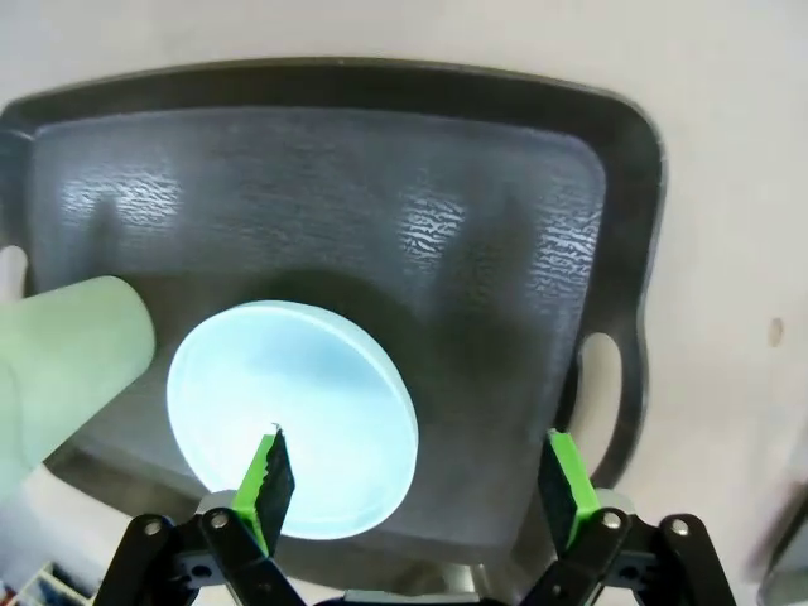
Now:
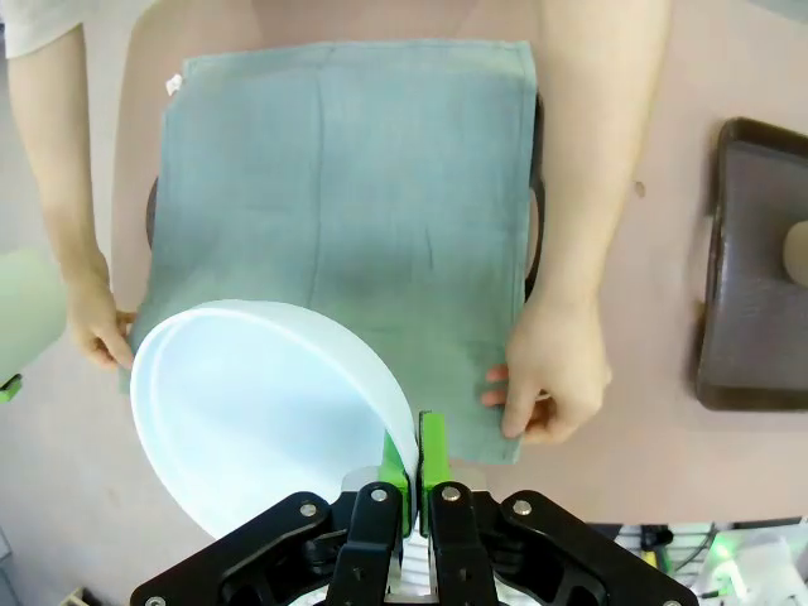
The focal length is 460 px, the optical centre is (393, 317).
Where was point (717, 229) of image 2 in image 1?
out of view
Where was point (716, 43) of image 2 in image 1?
out of view
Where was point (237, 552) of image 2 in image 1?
on the gripper
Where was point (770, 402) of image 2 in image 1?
out of view
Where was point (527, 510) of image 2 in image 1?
on the gripper
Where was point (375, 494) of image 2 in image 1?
on the gripper
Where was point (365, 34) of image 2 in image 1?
out of view
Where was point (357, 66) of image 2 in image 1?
[233, 41]
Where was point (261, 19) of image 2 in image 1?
out of view
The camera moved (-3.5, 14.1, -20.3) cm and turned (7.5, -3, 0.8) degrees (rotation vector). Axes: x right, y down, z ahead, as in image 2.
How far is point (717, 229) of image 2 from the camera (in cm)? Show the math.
Match in image 1: out of view, so can't triangulate
Depth by eye ≈ 34.0 cm
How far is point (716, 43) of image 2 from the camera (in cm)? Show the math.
Match in image 1: out of view, so can't triangulate
Depth by eye ≈ 29.8 cm
